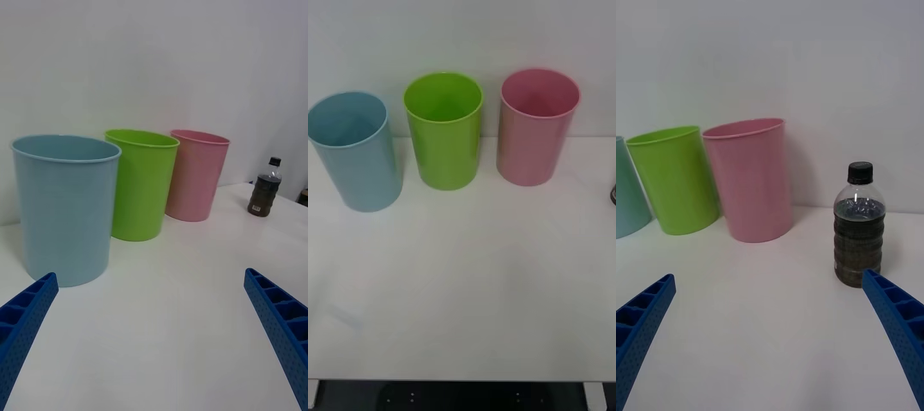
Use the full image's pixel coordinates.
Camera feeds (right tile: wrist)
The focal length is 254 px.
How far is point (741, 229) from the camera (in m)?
0.52
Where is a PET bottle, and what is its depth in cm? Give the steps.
Position in the image: (858, 234)
Endpoints: (833, 224), (884, 224)
Apparent size = 884 - 833 = 51 px
True size ≈ 6.6 cm
Depth = focal length · true size / apparent size = 254 · 6.6 / 51 = 32.9 cm
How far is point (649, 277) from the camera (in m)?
0.47
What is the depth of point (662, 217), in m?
0.59
